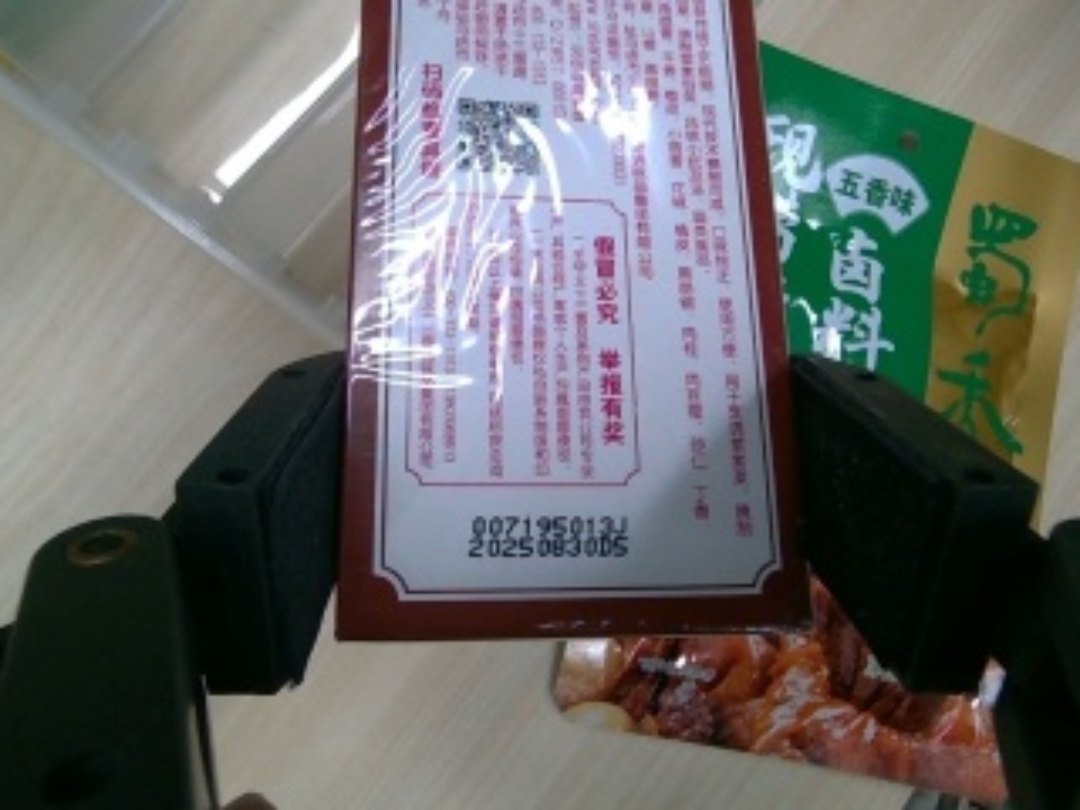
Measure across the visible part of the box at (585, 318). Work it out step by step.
True span ≈ 5.3 cm
Endpoints: (352, 318), (781, 318)
Span in the image = 781 - 352 = 429 px
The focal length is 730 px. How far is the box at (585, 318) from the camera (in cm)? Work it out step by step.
Distance = focal length · true span / span in the image = 730 · 5.3 / 429 = 9.0 cm
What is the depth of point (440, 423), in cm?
8.4
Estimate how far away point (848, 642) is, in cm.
23.6
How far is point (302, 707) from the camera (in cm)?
22.2
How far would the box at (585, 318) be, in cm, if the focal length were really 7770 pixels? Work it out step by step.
Distance = focal length · true span / span in the image = 7770 · 5.3 / 429 = 96.0 cm
